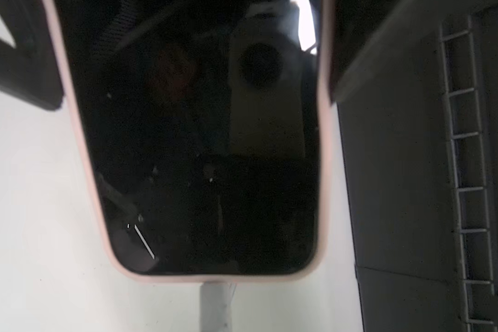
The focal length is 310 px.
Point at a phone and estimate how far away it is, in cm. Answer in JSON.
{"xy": [191, 30], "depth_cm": 8.1}
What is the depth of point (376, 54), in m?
0.069
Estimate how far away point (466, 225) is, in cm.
21.0
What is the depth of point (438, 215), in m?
0.228
